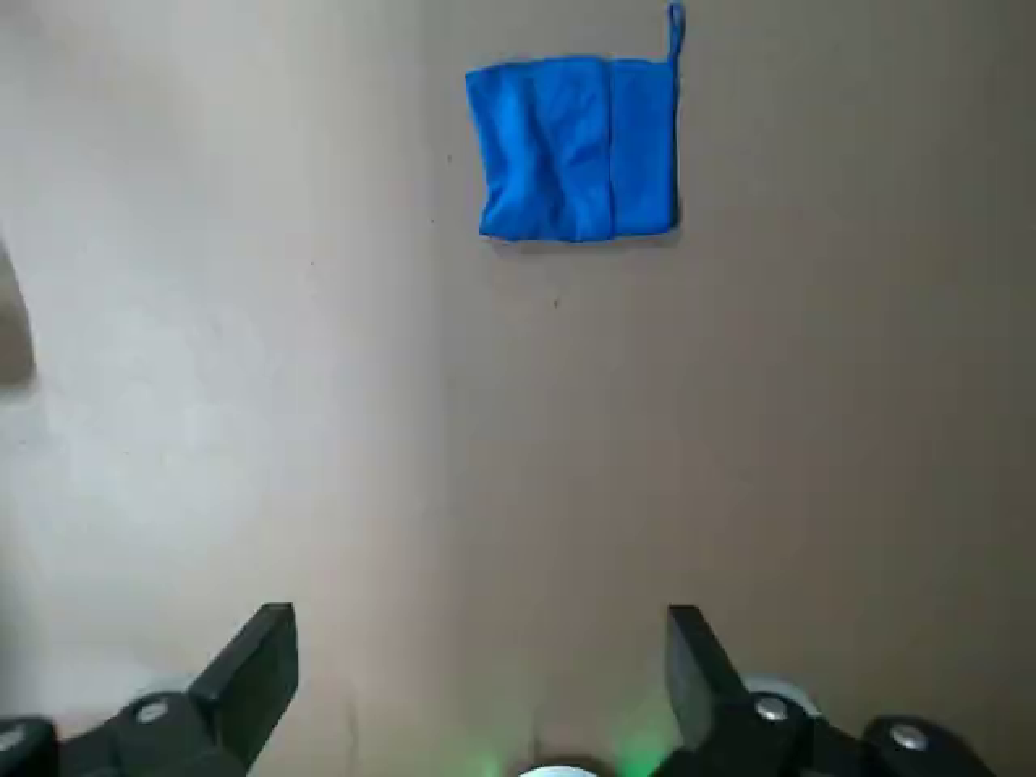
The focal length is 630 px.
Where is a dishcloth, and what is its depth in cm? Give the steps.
Location: (568, 146)
Endpoints: (478, 136), (675, 117)
Size in the image = sqrt((675 - 478)^2 + (136 - 117)^2) = 198 px
Physical size: about 16.8 cm
Distance = focal length * physical size / size in the image = 630 * 16.8 / 198 = 53.5 cm
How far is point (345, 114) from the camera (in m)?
0.54
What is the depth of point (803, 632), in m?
0.65
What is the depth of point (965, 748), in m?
0.09
